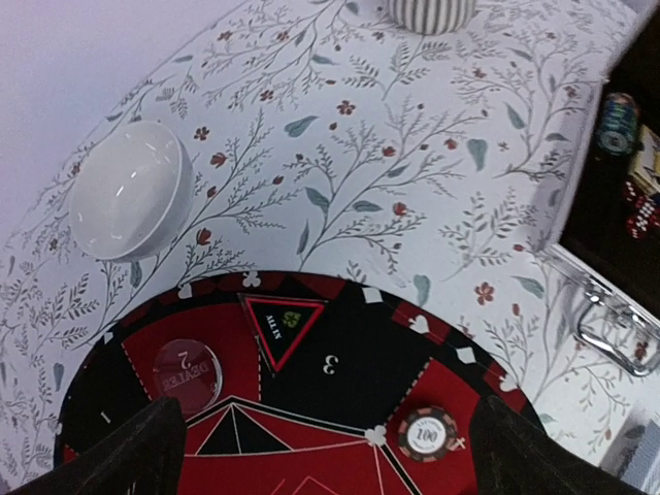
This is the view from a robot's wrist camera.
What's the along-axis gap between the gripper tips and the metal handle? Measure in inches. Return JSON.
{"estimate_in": 4.3}

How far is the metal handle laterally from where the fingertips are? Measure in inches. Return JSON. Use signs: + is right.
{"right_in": 8.0}

